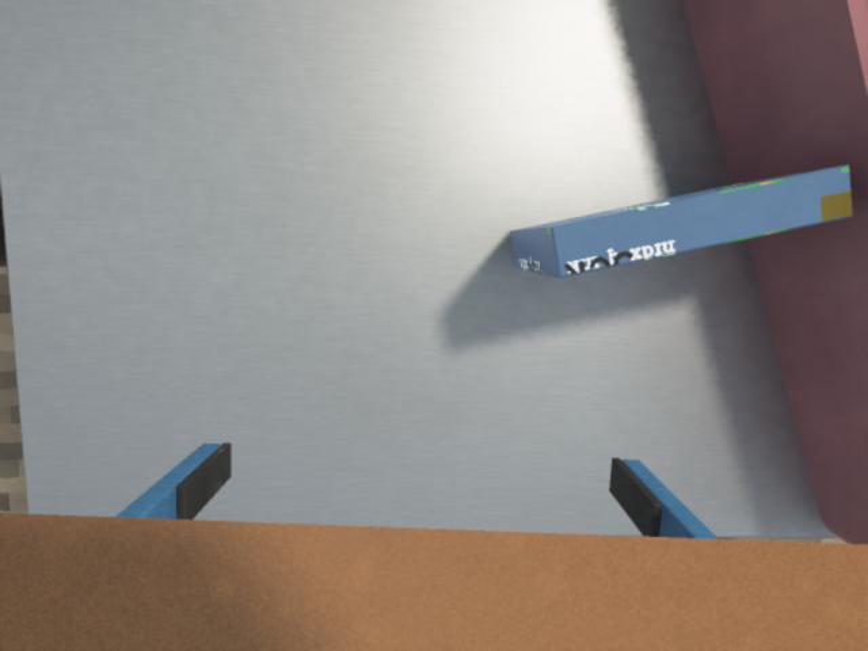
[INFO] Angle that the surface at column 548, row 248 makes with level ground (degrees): 89
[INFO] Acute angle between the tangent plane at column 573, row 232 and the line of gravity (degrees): 89
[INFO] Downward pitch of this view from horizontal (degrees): 80
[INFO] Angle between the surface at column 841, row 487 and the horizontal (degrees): 90
